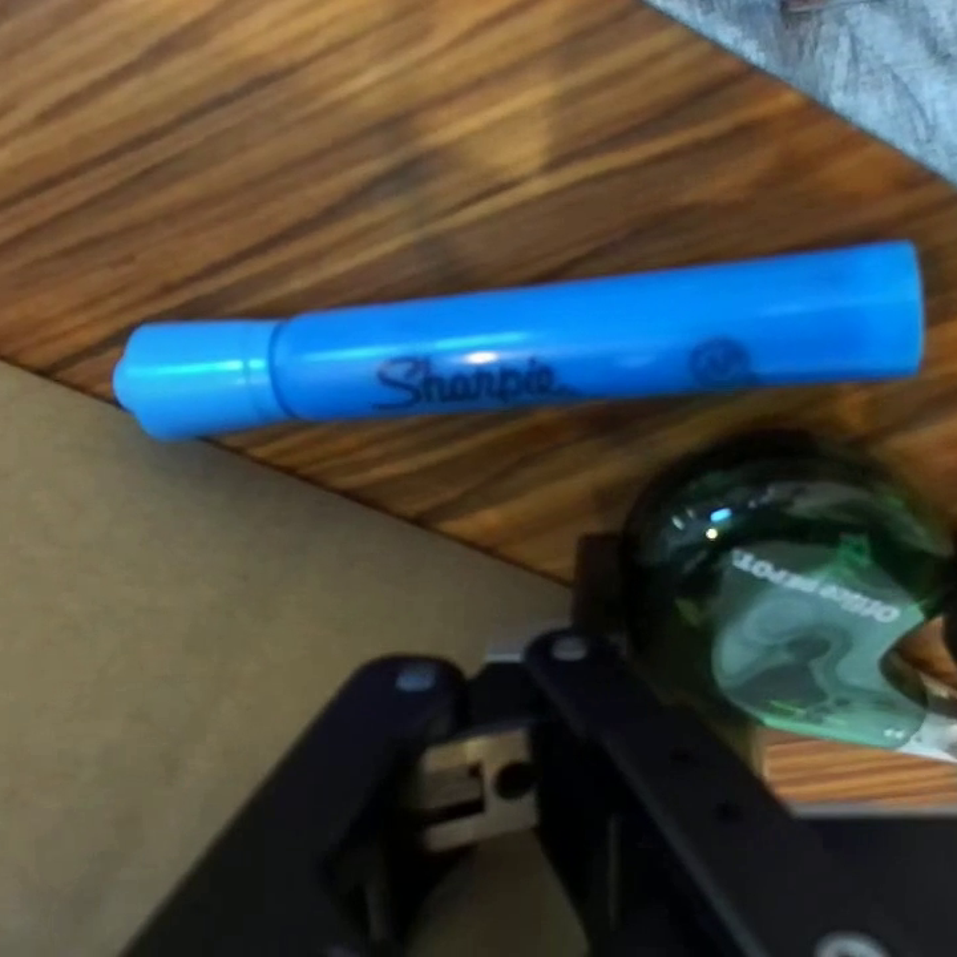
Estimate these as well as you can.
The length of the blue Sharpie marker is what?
0.119 metres, roughly.

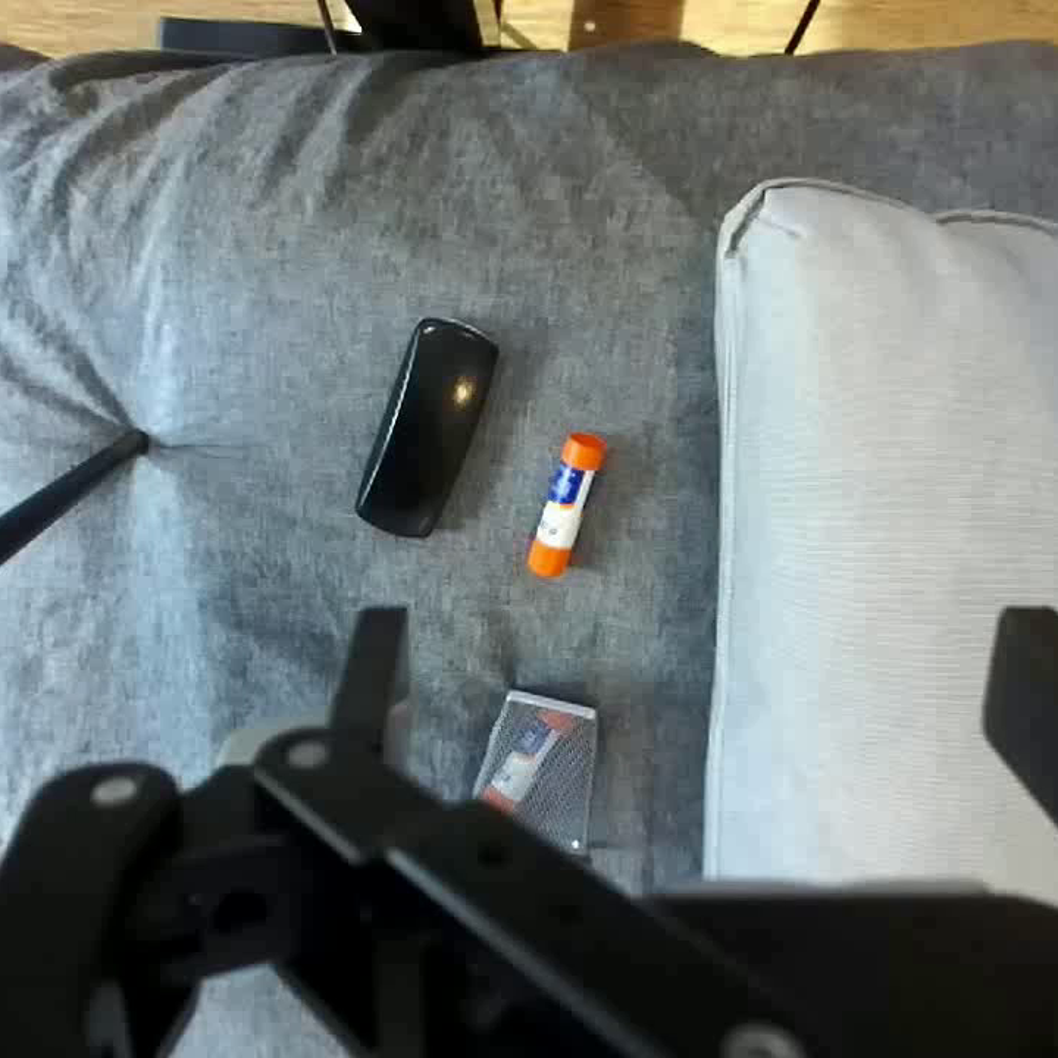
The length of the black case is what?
0.159 metres, roughly.

